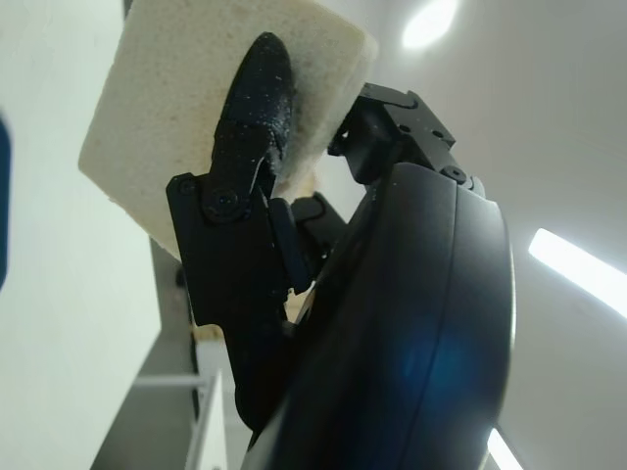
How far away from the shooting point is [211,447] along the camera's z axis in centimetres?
139.9

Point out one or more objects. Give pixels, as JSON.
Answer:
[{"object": "bread", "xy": [195, 109]}]

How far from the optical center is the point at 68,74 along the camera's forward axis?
330mm

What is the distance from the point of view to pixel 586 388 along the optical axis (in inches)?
78.99

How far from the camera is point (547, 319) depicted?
7.273ft

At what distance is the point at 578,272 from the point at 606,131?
3.113 ft

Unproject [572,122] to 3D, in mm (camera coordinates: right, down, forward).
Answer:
(1898, -754, 2030)

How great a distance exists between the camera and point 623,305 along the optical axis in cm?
176.9

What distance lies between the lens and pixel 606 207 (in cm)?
188.2

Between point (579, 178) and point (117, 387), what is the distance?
2.795 metres

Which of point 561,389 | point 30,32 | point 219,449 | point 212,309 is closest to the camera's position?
point 212,309

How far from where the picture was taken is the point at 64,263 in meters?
0.342

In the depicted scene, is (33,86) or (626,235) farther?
(626,235)

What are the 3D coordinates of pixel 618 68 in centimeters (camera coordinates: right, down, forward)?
(197.2, -101.2, 173.7)

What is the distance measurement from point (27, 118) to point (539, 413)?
3.348 meters

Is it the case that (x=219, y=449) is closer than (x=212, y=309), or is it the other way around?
(x=212, y=309)

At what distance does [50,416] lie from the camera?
12.84 inches

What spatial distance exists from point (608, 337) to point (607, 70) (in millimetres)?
1739
